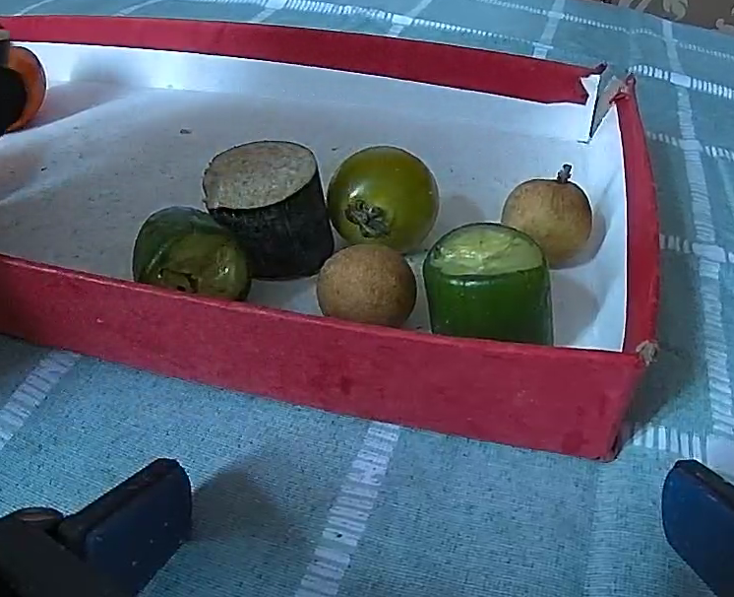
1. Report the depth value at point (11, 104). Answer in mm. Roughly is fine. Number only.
172
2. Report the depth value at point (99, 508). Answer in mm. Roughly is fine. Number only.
102
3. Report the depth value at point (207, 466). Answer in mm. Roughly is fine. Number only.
167
